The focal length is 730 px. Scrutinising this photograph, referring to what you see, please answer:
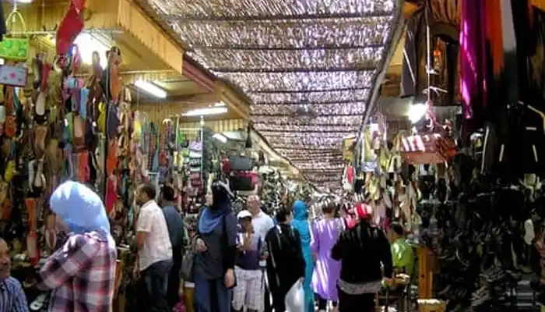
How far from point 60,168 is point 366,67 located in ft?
13.1

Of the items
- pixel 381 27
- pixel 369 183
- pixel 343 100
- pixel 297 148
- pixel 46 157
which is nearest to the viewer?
pixel 46 157

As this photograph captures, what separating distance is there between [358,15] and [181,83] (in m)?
3.10

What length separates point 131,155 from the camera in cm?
702

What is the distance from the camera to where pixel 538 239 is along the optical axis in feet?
13.8

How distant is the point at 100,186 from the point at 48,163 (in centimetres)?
59

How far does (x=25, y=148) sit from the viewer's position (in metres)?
5.52

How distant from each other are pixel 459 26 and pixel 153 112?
6328 millimetres

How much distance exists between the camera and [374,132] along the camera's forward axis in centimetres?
1082

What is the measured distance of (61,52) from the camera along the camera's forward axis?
5.17m

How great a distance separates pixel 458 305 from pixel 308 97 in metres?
5.19

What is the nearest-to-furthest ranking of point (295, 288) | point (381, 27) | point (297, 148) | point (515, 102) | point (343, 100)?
1. point (515, 102)
2. point (381, 27)
3. point (295, 288)
4. point (343, 100)
5. point (297, 148)

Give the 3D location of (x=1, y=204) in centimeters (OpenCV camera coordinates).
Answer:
(-197, 35, 531)

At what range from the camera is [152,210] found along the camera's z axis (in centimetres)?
675

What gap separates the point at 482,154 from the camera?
3.56m

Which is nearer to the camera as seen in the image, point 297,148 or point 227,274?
point 227,274

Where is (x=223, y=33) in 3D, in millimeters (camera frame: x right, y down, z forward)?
(-439, -1107, 6594)

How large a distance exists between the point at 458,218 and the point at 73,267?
9.68 ft

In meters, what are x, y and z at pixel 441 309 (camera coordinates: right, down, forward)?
(1.40, 1.26, 6.03)

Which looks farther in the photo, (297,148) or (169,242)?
(297,148)

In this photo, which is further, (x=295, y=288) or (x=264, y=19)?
(x=295, y=288)

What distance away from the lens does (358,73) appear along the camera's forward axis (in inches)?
342

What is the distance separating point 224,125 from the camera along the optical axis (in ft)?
37.8
